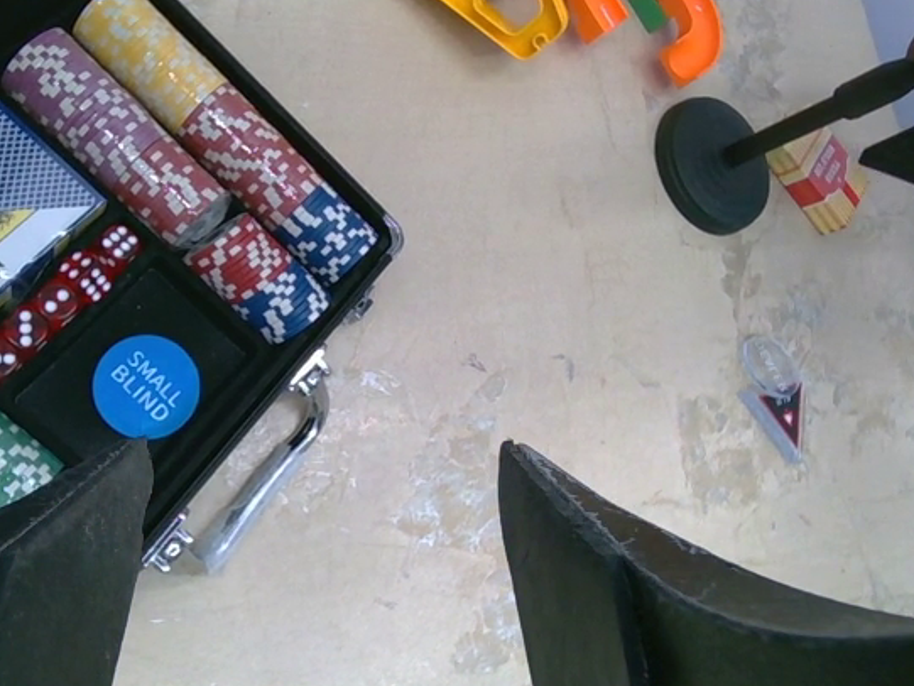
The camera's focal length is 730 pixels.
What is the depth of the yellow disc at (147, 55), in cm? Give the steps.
True size ≈ 6.6 cm
Endpoints: (92, 0), (197, 105)
Size in pixels = √((197 - 92)² + (105 - 0)²) = 148 px
Distance from the camera = focal length × true size / size in pixels = 730 × 6.6 / 148 = 32.6 cm
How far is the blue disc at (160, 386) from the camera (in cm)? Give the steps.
True size ≈ 4.8 cm
Endpoints: (93, 386), (198, 386)
Size in pixels = 198 - 93 = 105 px
Distance from the camera = focal length × true size / size in pixels = 730 × 4.8 / 105 = 33.4 cm
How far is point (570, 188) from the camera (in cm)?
50.2
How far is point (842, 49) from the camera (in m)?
0.69
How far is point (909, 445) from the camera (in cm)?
61.3
